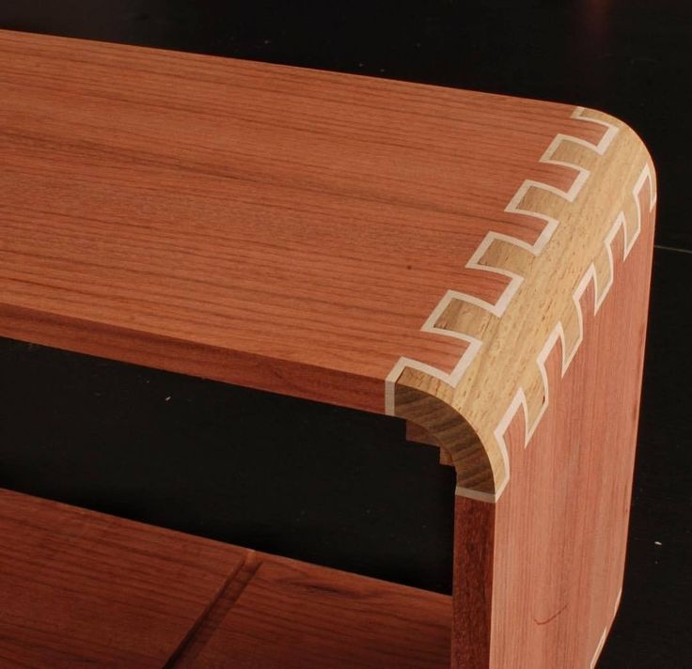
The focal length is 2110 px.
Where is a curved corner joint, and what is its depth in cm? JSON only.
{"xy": [529, 299], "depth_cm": 114.1}
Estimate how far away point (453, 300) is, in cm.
112.3
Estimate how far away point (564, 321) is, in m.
1.165
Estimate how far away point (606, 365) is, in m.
1.294
